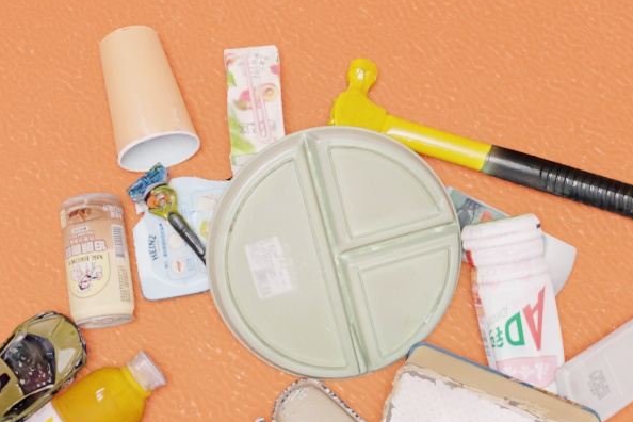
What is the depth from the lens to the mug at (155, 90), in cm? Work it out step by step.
Edge pixels: (135, 25), (163, 165)
True size across the line of sight ≈ 13.5 cm
Apparent size = √((163 − 135)² + (165 − 25)²) = 143 px
Focal length ≈ 980 px
Depth = focal length × true size / apparent size = 980 × 13.5 / 143 = 92.5 cm
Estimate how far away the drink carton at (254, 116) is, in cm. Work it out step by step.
Edge pixels: (229, 48), (237, 172)
True size across the line of sight ≈ 11.6 cm
Apparent size = √((237 − 229)² + (172 − 48)²) = 124 px
Depth = focal length × true size / apparent size = 980 × 11.6 / 124 = 91.7 cm
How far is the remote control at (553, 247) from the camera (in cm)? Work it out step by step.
Edge pixels: (447, 187), (570, 274)
True size across the line of sight ≈ 13.8 cm
Apparent size = √((570 − 447)² + (274 − 187)²) = 151 px
Depth = focal length × true size / apparent size = 980 × 13.8 / 151 = 89.6 cm
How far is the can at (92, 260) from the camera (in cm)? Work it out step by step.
Edge pixels: (89, 193), (103, 328)
True size across the line of sight ≈ 12.4 cm
Apparent size = √((103 − 89)² + (328 − 193)²) = 136 px
Depth = focal length × true size / apparent size = 980 × 12.4 / 136 = 89.4 cm
